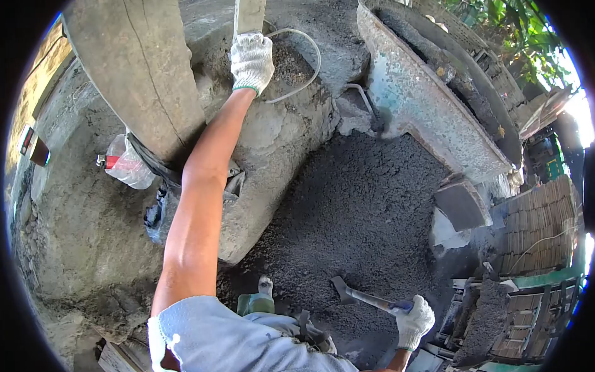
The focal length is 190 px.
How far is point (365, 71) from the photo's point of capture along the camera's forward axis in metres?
0.78

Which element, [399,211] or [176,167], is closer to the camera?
[176,167]

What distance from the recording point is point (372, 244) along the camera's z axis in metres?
0.93

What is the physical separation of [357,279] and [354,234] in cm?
37.3

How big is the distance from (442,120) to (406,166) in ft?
0.90

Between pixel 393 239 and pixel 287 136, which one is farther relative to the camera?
pixel 393 239

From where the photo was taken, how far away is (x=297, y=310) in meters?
1.17

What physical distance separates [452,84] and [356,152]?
866 millimetres

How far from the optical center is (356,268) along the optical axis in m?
1.03

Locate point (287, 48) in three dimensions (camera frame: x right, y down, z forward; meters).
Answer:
(-0.046, -0.600, 0.691)

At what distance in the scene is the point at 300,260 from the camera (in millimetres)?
1122

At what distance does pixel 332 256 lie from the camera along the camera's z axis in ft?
3.36

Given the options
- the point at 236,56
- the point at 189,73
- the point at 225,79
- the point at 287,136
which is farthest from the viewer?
the point at 287,136

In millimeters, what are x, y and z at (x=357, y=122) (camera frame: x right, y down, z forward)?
(308, -332, 940)

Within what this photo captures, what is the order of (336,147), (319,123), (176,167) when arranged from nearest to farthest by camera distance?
(176,167) → (319,123) → (336,147)

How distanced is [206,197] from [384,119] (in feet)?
2.86

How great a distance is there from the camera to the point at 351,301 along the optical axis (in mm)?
1114

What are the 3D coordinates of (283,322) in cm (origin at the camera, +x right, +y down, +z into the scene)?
(-4.4, 39.9, 46.5)

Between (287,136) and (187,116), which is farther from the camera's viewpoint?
(287,136)

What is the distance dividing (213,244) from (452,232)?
150.4cm

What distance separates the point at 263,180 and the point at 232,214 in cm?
19.1

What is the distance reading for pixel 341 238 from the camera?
3.156ft

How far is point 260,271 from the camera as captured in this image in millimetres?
1186
